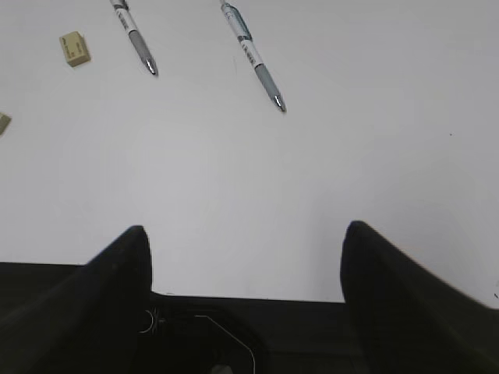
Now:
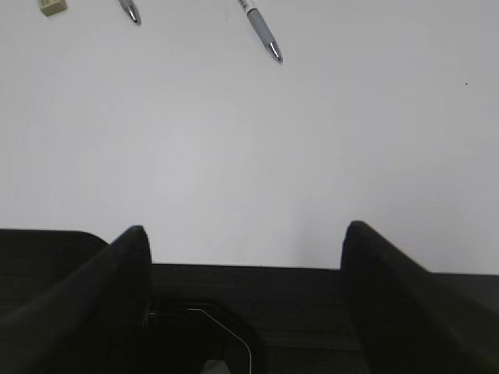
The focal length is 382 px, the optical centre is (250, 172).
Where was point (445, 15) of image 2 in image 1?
[433, 69]
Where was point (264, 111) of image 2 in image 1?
[270, 158]
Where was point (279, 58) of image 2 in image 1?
[283, 109]
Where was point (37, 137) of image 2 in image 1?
[67, 180]
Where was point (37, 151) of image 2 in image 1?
[66, 193]
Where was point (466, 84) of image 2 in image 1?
[451, 134]
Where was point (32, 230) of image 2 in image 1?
[63, 265]
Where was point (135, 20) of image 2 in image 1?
[153, 72]
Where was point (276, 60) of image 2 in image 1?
[280, 111]
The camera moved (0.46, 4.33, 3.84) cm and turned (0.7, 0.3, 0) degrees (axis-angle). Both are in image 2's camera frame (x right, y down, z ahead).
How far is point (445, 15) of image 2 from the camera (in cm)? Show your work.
In image 1: (433, 69)
Lens distortion: small
With the camera's turn undone = (433, 69) rotated by (-0.7, -0.3, 0) degrees = (430, 74)
Shift in y = 74 - 15 = 59 px
Pixels from centre = 74 - 172 = -98 px
Depth = (focal length * move down - pixels from centre * move ahead) / shift = (382 * 4.33 - (-98) * 3.84) / 59 = (1654.06 - (-376.32)) / 59 = 2030.38 / 59 = 34.4 cm
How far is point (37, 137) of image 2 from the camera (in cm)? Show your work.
In image 1: (67, 180)
Lens distortion: small
With the camera's turn undone = (67, 180) rotated by (-0.7, -0.3, 0) degrees = (64, 185)
Shift in y = 185 - 137 = 48 px
Pixels from centre = 185 - 172 = 13 px
Depth = (focal length * move down - pixels from centre * move ahead) / shift = (382 * 4.33 - 13 * 3.84) / 48 = (1654.06 - 49.92) / 48 = 1604.14 / 48 = 33.4 cm
